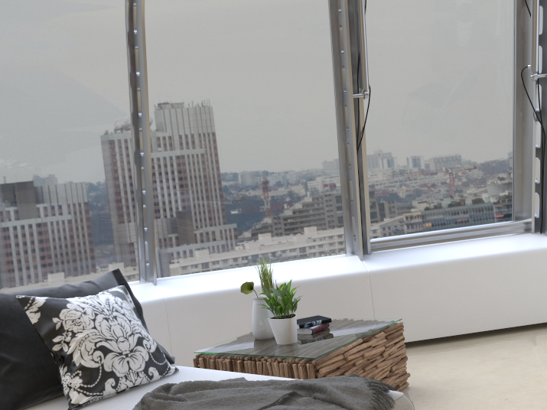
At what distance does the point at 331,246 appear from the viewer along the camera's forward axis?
5.63 metres

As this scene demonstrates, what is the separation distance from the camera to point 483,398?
3764 millimetres

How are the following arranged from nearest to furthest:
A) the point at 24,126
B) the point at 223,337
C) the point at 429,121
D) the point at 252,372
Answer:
the point at 252,372
the point at 24,126
the point at 223,337
the point at 429,121

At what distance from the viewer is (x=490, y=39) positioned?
5294 mm

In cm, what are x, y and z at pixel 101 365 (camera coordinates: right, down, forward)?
(-76, 71, 302)

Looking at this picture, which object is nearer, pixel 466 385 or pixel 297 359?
pixel 297 359

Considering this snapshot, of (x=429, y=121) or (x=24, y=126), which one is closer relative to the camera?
(x=24, y=126)

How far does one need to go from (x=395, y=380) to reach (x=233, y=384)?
62.3 inches

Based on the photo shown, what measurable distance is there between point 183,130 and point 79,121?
770 millimetres

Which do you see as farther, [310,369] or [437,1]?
[437,1]

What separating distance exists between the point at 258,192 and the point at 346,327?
5.48 ft

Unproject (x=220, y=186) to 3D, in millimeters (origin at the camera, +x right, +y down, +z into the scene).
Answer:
(-418, -148, 5392)

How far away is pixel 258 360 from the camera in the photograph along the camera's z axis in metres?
3.69

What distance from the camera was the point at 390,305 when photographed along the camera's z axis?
515 cm

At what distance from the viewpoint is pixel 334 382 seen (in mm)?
2676

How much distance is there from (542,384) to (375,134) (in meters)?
2.33

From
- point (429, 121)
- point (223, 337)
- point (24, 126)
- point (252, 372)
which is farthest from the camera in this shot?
point (429, 121)

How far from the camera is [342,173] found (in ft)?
17.8

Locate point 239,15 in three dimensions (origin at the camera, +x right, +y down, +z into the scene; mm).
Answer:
(-255, -1407, 5052)

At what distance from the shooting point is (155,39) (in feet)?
16.5

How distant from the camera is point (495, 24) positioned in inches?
207

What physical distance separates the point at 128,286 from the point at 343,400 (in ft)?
5.67

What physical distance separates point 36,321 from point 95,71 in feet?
7.76
